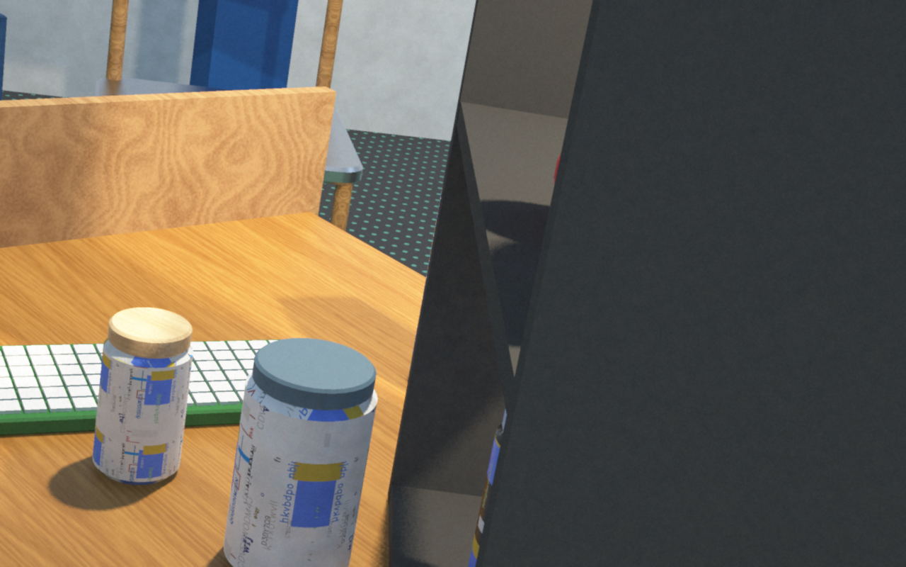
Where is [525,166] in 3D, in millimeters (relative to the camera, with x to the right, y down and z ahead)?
(43, -69, 864)

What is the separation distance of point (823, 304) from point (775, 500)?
85mm

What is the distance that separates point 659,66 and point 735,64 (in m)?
0.03

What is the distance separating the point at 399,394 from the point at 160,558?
0.34m

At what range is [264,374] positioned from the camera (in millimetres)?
923

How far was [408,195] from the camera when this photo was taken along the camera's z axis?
3.81 m

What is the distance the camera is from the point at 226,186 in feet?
5.19

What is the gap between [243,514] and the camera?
0.95 metres

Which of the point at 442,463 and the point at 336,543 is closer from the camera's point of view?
the point at 336,543

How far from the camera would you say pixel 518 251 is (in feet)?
2.36

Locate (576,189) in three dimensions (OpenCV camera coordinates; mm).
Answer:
(45, -34, 530)

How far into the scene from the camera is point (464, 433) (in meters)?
1.07

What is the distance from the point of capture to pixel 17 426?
109.0 centimetres

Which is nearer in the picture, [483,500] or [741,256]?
[741,256]

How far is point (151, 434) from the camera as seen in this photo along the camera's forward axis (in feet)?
3.41

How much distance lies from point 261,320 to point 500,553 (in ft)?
2.67

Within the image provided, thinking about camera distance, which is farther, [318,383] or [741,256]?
[318,383]
